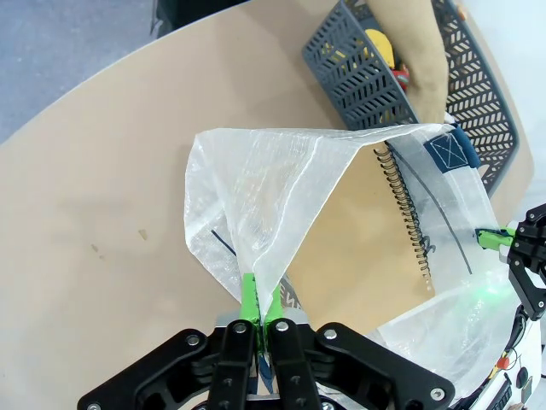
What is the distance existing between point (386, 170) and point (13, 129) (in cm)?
140.9

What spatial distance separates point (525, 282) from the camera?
0.638 feet

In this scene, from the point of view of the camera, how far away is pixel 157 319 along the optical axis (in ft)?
1.07

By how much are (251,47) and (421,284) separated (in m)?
0.35

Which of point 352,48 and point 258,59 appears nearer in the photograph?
point 352,48

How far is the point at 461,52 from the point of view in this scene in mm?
369

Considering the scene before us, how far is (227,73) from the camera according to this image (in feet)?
1.16

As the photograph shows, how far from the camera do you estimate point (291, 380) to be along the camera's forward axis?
7.5 centimetres

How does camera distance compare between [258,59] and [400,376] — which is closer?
[400,376]

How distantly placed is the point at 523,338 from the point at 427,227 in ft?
2.89

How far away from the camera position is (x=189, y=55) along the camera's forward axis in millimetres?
337

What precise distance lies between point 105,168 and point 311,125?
0.26 metres

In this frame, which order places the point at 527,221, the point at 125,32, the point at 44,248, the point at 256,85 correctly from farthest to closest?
the point at 125,32
the point at 256,85
the point at 44,248
the point at 527,221

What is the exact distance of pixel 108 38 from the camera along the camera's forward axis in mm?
1067

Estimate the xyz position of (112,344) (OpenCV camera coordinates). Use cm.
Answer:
(-19.0, 16.0, 30.8)

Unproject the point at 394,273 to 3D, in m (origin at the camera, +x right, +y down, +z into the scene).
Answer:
(0.123, 0.065, 0.292)

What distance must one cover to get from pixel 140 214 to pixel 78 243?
0.269 feet

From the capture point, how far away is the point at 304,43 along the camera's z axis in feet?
1.27

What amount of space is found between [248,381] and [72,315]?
0.32 meters

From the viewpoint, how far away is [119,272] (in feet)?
1.03

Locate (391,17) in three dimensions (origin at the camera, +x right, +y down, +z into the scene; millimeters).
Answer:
(121, -196, 257)

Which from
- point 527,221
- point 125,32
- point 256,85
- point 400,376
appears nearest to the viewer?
point 400,376
